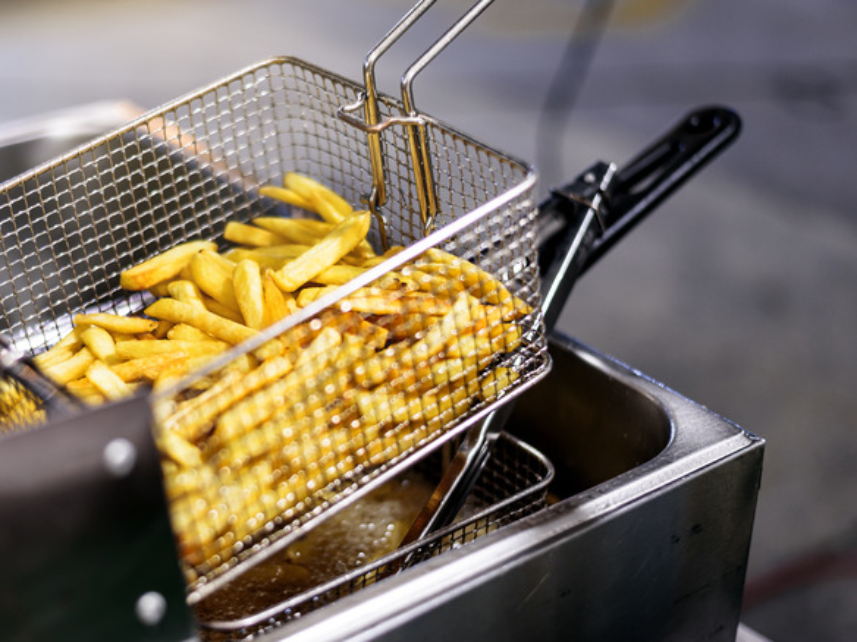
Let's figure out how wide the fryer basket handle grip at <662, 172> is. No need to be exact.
around 0.02 m
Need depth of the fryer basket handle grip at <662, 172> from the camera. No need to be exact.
around 0.67 m
